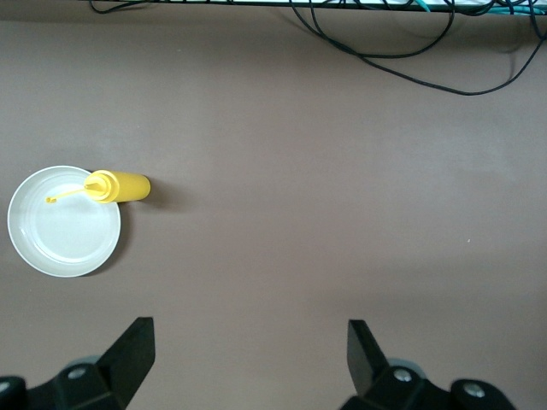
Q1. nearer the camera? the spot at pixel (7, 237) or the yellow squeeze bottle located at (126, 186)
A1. the yellow squeeze bottle located at (126, 186)

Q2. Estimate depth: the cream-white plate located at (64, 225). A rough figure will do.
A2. I'd estimate 60 cm.

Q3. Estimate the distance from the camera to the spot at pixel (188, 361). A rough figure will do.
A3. It's roughly 62 cm from the lens.

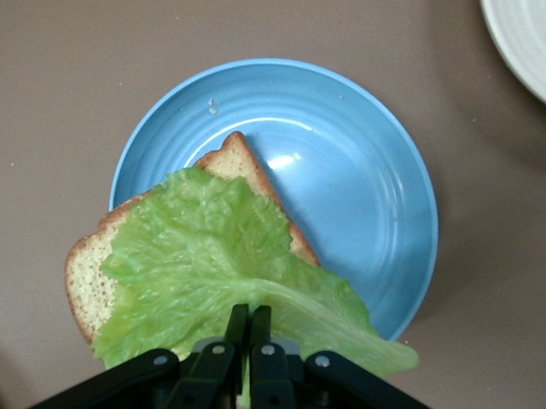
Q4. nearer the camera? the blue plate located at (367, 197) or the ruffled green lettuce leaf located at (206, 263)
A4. the ruffled green lettuce leaf

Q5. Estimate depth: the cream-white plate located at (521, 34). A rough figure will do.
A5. I'd estimate 17 cm.

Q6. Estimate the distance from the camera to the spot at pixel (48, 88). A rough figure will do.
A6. It's roughly 25 cm from the lens.

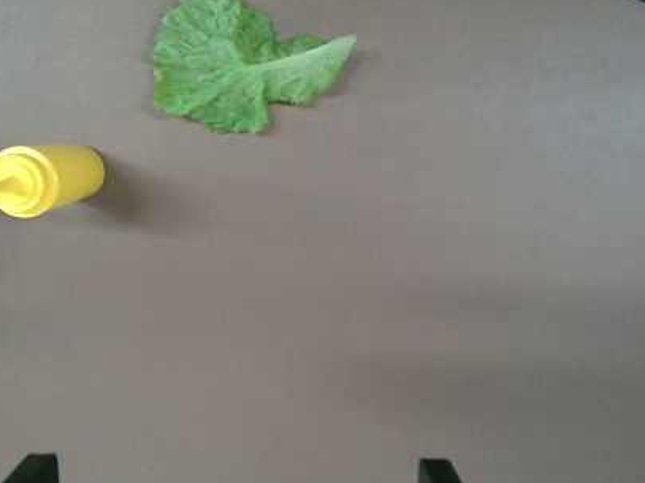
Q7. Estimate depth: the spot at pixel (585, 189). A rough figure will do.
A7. I'd estimate 57 cm.

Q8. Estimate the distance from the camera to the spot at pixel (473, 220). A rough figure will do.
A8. It's roughly 57 cm from the lens.

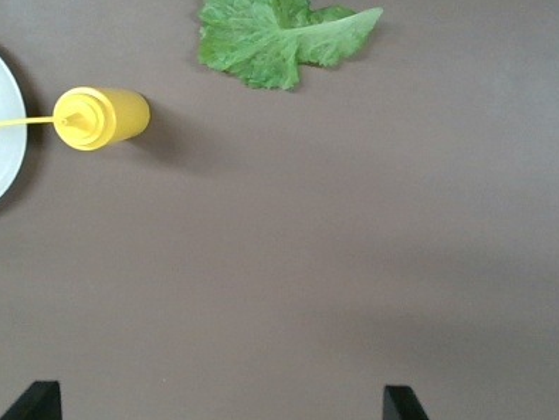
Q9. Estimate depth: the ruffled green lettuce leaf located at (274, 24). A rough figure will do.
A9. I'd estimate 51 cm.

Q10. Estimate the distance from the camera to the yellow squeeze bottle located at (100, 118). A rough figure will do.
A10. It's roughly 40 cm from the lens.

